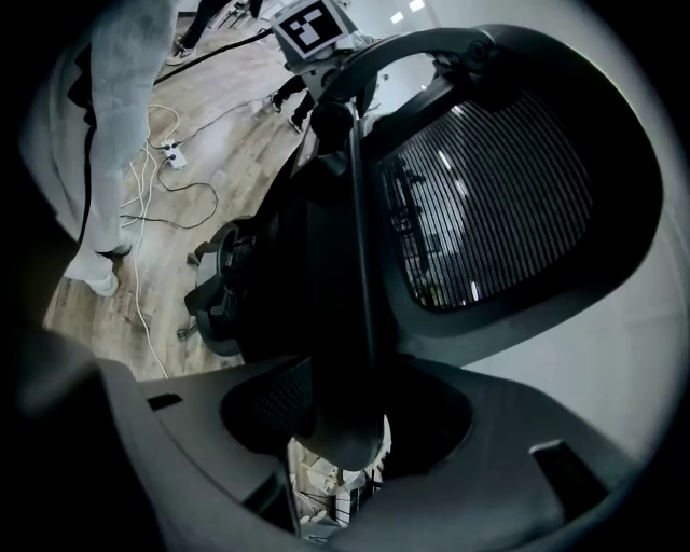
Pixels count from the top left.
**How far off is the point at (266,177) from whoever took this picture (cm)? Number only.**
121.9

**which of the point at (293,142) and the point at (249,163) does the camera see from farther away**
point at (293,142)

**What is the depth value of the point at (223,217) (cm)? Number only.**
87.8

**depth from camera for the point at (234,208)
(Unit: cm) Number only.**
94.7

**please estimate depth for the point at (266,171)
(Unit: cm) Number only.**
122.6

**What is the depth value of the point at (250,175) (cm)? Number only.**
107.8

**What distance separates the point at (249,163) from the point at (293,142) (cm)? Number only.**
86.7

